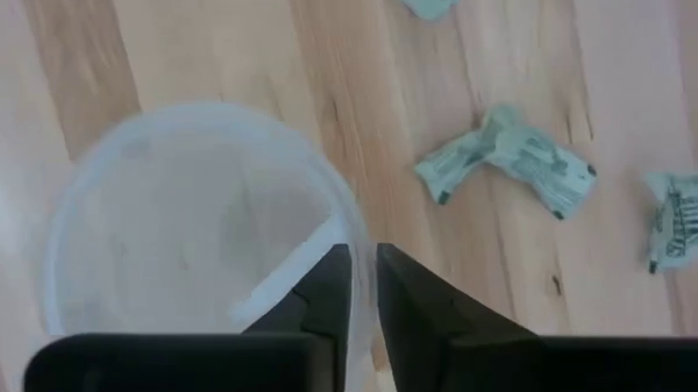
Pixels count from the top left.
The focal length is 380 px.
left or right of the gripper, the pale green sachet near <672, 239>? right
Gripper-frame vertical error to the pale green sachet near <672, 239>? down 2.5 cm
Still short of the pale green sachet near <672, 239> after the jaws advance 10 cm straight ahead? no
